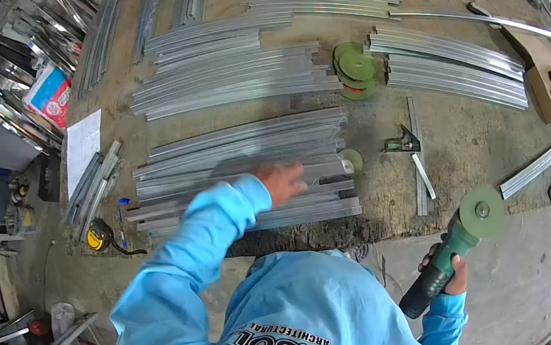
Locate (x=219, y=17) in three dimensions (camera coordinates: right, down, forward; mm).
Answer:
(-184, -505, 711)

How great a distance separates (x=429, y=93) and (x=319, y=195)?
41.1 centimetres

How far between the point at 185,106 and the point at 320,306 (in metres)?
0.599

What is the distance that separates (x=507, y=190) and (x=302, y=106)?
2.031 feet

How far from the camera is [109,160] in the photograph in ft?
2.237

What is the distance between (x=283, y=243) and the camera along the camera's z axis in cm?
59.4

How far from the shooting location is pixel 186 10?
718 mm

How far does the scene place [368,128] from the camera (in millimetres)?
603

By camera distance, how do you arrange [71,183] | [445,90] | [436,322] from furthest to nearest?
[71,183] > [445,90] > [436,322]

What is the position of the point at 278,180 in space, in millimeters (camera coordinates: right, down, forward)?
(6, 15, 463)

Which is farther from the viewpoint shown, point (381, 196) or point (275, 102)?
point (275, 102)

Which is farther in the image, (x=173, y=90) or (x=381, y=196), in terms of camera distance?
(x=173, y=90)

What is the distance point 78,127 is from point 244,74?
676 millimetres

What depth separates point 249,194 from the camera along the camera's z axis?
0.432 metres

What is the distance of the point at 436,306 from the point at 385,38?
2.191ft

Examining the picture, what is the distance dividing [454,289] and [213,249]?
43.6cm

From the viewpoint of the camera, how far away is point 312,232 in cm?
58.8

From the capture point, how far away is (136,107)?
0.672 meters

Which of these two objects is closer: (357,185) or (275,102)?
(357,185)

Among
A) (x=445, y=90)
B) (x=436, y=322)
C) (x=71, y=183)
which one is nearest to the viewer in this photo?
(x=436, y=322)

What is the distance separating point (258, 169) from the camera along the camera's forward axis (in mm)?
487

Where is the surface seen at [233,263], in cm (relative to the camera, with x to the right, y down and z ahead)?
(-22.6, 47.9, 128.7)

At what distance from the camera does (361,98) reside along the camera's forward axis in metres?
0.612
